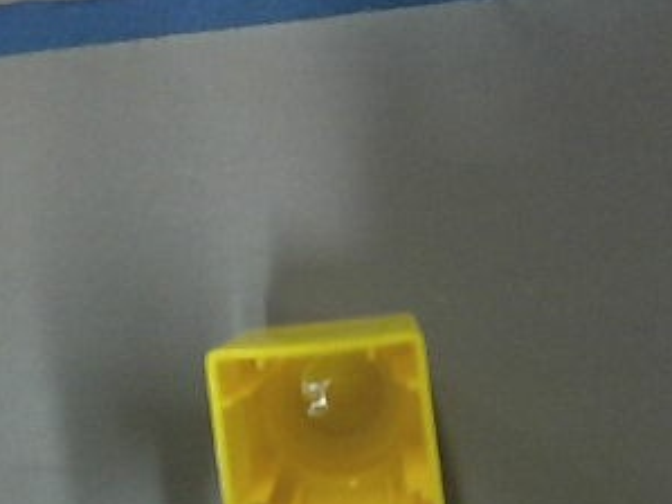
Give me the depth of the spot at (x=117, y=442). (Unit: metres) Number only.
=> 0.204
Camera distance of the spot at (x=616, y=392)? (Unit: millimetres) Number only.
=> 200
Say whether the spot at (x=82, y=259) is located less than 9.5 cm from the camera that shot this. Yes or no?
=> No.
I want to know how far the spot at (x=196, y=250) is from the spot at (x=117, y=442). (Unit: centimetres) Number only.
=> 4.1
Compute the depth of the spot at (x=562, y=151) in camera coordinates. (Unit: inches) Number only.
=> 7.9
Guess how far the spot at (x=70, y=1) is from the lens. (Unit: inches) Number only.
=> 8.0
